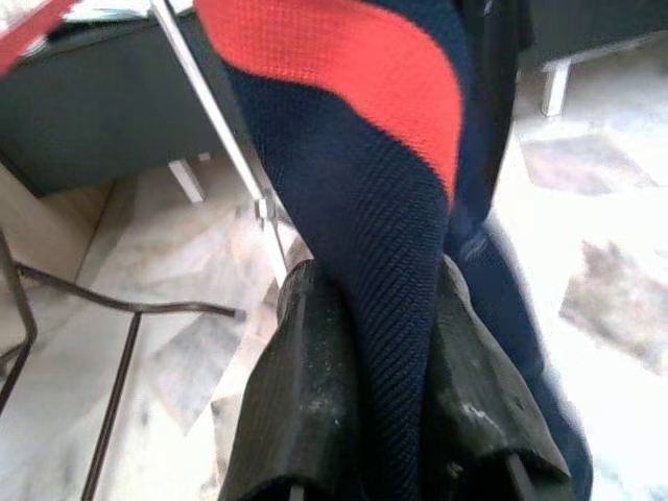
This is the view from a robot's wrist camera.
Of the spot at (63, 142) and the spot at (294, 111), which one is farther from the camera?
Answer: spot at (63, 142)
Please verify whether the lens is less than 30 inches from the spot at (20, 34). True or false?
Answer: True
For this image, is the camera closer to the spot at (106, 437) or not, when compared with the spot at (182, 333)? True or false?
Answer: True
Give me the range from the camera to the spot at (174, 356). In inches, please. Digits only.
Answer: 36.8
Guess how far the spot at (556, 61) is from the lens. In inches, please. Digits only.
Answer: 39.9
